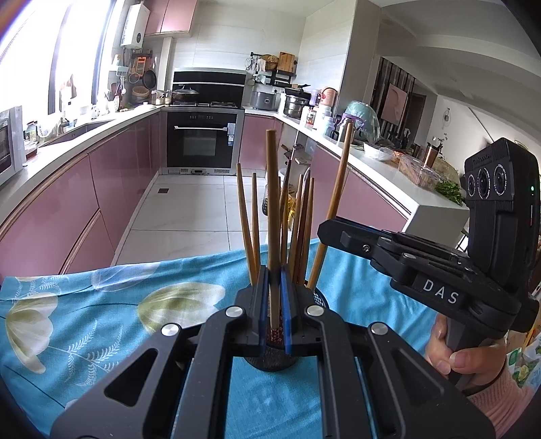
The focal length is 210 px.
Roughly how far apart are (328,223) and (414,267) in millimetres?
73

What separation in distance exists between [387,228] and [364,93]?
1.427m

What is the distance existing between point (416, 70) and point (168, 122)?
403.5 centimetres

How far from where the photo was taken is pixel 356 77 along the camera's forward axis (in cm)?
136.6

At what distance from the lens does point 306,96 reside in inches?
67.37

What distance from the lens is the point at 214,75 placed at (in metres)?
1.991

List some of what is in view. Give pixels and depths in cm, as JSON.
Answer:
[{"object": "counter", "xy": [414, 194], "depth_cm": 62.3}, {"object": "holder", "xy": [271, 360], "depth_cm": 18.6}, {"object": "upright chopstick", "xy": [272, 216], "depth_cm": 10.8}]

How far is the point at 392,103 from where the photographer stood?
2.812 metres

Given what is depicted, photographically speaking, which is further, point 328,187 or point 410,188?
point 328,187

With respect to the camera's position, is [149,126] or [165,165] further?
[165,165]

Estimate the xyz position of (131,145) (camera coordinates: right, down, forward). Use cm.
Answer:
(-102.2, -52.7, 118.5)

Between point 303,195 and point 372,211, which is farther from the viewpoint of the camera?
point 372,211

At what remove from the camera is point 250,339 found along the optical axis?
68 mm

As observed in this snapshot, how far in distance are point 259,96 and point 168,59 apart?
1294 millimetres

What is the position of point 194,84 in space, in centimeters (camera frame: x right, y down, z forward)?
(-91.9, -157.8, 195.7)

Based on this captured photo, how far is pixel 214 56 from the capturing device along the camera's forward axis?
192.8cm

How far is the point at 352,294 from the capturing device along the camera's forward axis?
326mm

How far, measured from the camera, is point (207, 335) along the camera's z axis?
0.209ft
